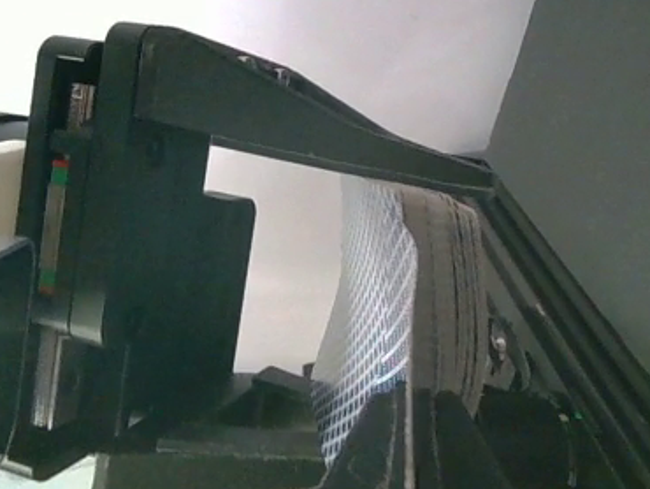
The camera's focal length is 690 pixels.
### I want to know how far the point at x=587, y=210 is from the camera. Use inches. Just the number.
15.7

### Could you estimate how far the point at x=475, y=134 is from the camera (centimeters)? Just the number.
62.1

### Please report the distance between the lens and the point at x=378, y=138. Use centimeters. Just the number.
14.4

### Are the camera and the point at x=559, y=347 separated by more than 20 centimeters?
Yes.

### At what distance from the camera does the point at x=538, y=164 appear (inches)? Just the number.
18.2

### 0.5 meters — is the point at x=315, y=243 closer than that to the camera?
No.

